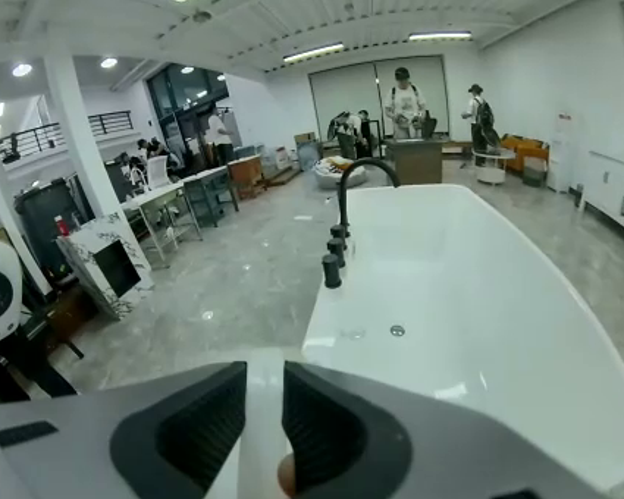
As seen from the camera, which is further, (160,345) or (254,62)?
(254,62)

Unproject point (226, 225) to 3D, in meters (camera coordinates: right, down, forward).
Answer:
(-1.200, -0.354, 2.976)

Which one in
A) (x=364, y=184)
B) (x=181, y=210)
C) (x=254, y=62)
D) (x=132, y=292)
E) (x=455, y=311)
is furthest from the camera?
(x=254, y=62)

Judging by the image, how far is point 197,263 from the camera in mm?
2058

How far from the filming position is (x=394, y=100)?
2527 mm

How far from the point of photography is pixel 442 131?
16.012ft

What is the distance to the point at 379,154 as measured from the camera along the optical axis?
5.206 m

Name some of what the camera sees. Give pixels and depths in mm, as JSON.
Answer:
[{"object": "dark faucet", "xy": [342, 209], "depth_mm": 831}]

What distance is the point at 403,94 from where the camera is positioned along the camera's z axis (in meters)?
2.449

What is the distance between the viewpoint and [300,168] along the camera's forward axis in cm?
583.1

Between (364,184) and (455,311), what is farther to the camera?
(364,184)

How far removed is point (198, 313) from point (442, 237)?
1.675 m

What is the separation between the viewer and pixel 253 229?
2.658 metres

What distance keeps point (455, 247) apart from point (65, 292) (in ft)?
10.399

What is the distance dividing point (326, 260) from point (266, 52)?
5.241 metres

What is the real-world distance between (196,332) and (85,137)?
6.905 feet

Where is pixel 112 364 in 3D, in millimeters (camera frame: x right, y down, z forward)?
(-1258, 764, 966)

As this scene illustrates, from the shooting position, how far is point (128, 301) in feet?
4.695
